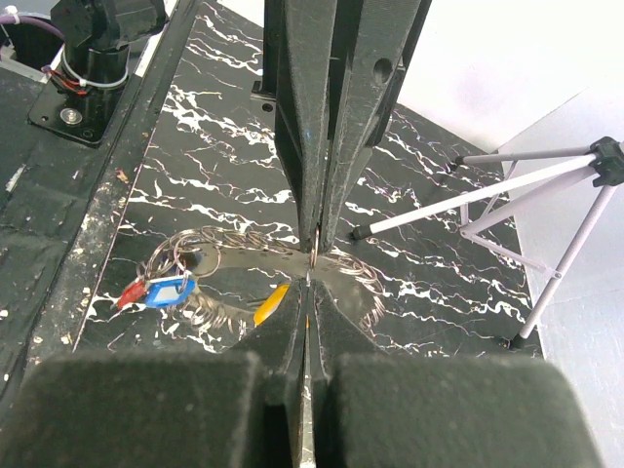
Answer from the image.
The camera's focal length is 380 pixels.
hey which is further back, point (125, 73) or point (198, 342) Answer: point (125, 73)
Estimate how far from the lens point (450, 250) is. Answer: roughly 0.651 m
Checking: how far is point (165, 101) from my camera right now? Answer: roughly 0.482 m
Give the depth of point (9, 146) relative to the camera. Answer: roughly 0.369 m
Check which of point (490, 272) and point (143, 89) is farther from the camera. Answer: point (490, 272)
I'd like to know the distance between point (125, 73) and point (450, 250). Answer: roughly 0.544 m
What's the length of the vector from point (198, 342) to point (143, 89)? Answer: roughly 0.321 m
